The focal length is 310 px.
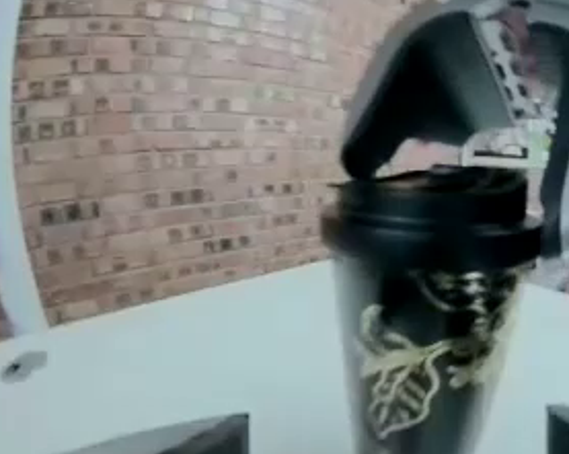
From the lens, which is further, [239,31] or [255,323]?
[239,31]

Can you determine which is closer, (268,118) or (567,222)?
(567,222)

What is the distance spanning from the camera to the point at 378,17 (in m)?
1.303

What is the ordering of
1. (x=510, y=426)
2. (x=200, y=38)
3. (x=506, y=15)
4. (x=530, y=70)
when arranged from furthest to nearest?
1. (x=200, y=38)
2. (x=510, y=426)
3. (x=530, y=70)
4. (x=506, y=15)

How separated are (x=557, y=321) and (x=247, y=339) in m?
0.425

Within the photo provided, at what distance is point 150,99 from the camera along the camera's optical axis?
99.1 centimetres

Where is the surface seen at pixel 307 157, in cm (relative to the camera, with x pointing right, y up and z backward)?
(8.6, 28.8, -128.1)

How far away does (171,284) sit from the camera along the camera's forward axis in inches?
43.82

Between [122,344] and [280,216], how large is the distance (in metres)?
0.936

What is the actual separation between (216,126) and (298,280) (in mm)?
760

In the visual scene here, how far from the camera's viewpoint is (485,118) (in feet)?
0.541

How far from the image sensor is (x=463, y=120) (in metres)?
0.169

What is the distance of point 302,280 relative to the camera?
0.539m

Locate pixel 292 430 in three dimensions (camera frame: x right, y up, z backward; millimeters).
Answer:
(-2, -161, -220)

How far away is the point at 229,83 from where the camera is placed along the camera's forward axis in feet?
3.584

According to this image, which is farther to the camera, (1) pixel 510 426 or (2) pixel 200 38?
(2) pixel 200 38

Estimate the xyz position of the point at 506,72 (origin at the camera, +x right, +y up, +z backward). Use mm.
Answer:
(115, 91, -134)

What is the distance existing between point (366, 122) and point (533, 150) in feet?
6.431

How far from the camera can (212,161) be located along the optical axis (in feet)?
3.668

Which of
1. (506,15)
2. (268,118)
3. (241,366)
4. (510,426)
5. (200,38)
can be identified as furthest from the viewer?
(268,118)

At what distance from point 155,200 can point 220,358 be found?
2.740ft

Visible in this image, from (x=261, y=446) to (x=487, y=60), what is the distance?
0.297m

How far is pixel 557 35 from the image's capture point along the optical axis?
0.082 m
